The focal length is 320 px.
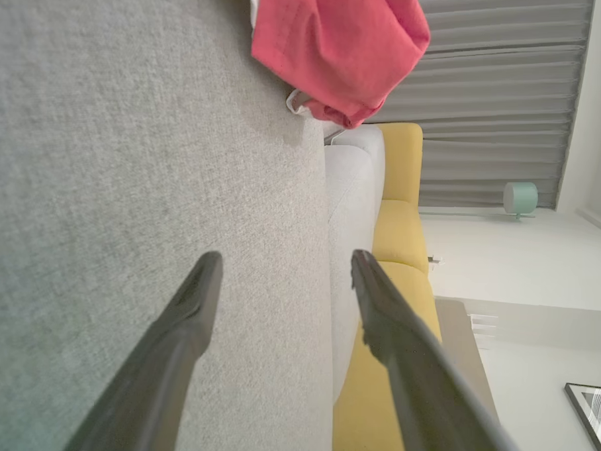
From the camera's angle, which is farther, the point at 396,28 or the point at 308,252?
the point at 308,252

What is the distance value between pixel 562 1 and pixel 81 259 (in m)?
4.071

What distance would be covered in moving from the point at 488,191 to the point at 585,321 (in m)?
1.952

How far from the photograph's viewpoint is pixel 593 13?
274.1 cm

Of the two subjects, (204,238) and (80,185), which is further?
(204,238)

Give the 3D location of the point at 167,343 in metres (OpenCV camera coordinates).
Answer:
(-0.029, 0.026, 0.069)

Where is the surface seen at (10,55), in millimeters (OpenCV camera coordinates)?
(-70, -42, 73)

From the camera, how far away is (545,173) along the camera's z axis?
3317 mm

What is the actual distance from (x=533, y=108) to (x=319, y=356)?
376.8 cm

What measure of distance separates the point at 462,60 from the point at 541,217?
66.95 inches

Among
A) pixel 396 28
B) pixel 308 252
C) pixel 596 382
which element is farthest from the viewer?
pixel 596 382

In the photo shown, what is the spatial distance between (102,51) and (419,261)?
1886mm

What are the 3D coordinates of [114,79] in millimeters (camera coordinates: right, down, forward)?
(-59, -46, 100)

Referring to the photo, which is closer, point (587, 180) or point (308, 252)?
point (308, 252)

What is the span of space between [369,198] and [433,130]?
256.5cm

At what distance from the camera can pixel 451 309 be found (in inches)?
73.47

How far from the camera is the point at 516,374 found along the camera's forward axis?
5.660 ft

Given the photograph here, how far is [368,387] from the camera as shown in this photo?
38.03 inches

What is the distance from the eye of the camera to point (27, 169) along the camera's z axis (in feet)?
0.257

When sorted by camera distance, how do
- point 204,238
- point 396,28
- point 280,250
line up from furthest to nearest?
1. point 280,250
2. point 396,28
3. point 204,238

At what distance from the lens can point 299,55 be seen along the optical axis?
0.174 m

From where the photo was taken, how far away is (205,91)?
142 mm

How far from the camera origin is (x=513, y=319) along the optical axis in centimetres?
190.7
